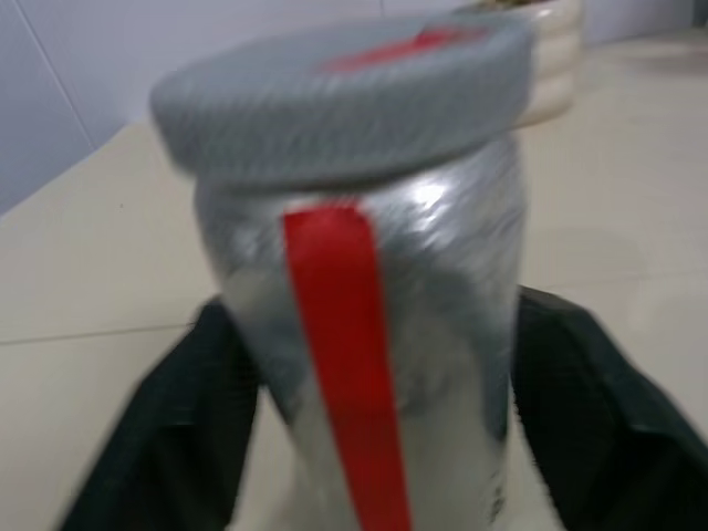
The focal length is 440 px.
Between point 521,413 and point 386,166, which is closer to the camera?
point 386,166

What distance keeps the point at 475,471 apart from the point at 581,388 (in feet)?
0.080

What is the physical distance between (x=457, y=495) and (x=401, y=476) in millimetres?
13

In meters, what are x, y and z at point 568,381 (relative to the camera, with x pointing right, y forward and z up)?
(0.033, 0.066, -0.017)

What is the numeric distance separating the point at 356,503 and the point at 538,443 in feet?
0.103

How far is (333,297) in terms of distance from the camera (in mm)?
56

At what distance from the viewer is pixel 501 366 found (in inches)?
2.81

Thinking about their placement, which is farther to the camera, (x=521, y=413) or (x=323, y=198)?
(x=521, y=413)

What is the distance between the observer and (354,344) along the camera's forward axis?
58 millimetres

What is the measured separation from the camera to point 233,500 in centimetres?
7.1

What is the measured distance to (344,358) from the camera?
0.193ft

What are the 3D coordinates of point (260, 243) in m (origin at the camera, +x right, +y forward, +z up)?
(-0.012, 0.057, 0.003)

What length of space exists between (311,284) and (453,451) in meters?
0.038

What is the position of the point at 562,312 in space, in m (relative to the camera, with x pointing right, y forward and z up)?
(0.034, 0.071, -0.007)

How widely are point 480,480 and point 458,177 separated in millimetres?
54

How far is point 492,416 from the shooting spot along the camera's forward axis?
0.242 feet

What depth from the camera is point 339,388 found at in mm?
61

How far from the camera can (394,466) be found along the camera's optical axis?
67 mm

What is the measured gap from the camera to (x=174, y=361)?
68 mm

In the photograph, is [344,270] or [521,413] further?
[521,413]
